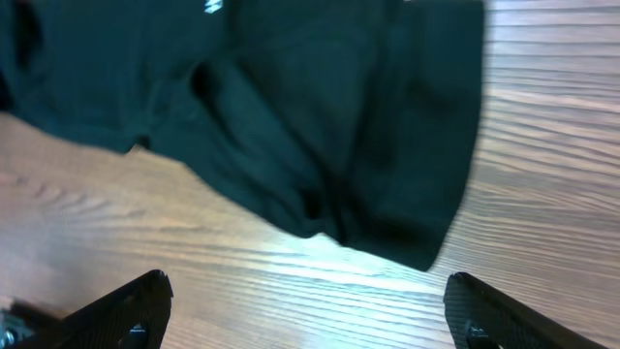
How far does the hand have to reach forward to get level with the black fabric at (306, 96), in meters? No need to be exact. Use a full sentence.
Along the gripper's pointing direction, the black fabric at (306, 96) lies ahead of the fingertips by 0.18 meters.
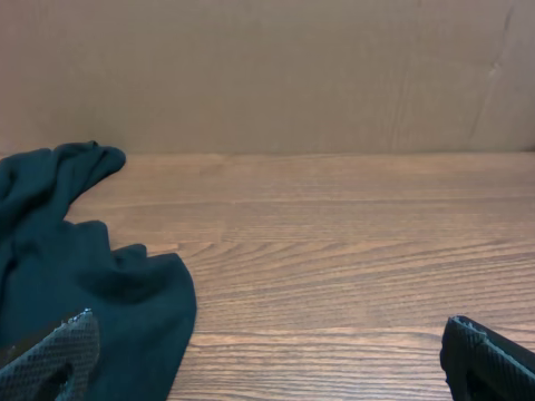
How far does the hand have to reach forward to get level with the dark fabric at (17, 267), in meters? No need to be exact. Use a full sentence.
Along the gripper's pointing direction, the dark fabric at (17, 267) lies ahead of the fingertips by 0.19 meters.
